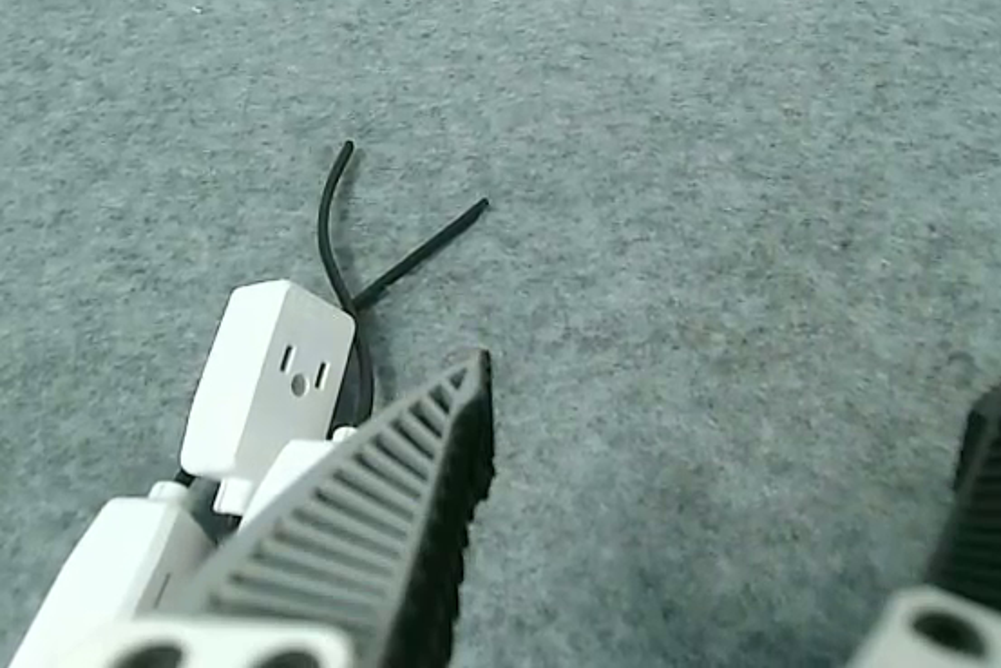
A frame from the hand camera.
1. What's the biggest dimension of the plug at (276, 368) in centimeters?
5.7
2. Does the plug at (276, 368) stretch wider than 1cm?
Yep.
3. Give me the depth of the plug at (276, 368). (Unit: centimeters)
20.6
